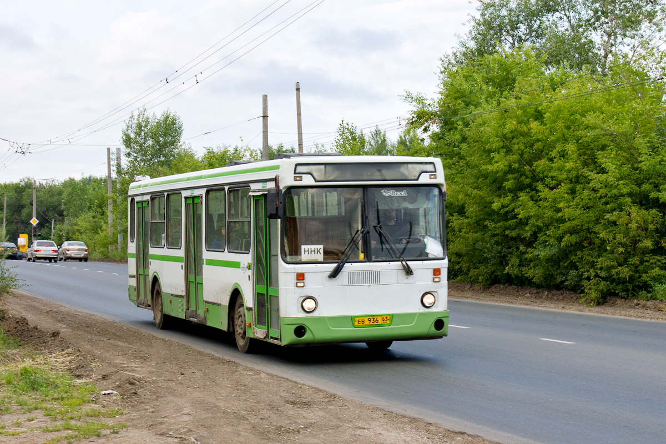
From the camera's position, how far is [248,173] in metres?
11.7

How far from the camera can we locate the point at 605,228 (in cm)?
1928

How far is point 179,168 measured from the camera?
2324 inches

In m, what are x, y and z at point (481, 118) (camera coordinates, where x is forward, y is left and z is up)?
(24.12, -4.53, 3.16)

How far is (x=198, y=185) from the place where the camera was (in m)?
13.7

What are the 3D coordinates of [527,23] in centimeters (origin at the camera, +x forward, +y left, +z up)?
(4834, -1190, 1214)

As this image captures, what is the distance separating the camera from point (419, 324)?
10773 millimetres

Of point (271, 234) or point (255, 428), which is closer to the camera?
point (255, 428)

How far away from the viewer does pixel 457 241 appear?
2534 cm

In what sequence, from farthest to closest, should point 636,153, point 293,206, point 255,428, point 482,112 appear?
point 482,112 > point 636,153 > point 293,206 > point 255,428

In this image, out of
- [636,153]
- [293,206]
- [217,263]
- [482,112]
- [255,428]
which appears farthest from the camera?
[482,112]

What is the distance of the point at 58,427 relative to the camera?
21.8 feet

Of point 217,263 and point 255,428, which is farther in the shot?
point 217,263

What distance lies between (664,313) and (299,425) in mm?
13197

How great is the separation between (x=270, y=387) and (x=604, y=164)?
12648 mm

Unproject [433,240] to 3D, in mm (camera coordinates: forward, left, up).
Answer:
(10969, -1391, -250)

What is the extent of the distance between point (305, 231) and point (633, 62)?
13.2 m

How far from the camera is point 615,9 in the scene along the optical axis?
44.9 metres

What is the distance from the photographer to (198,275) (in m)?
13.8

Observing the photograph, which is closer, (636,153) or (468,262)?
(636,153)

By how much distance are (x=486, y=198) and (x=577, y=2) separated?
92.1ft

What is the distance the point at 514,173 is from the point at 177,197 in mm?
11404

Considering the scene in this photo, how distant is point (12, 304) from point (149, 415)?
48.9 feet
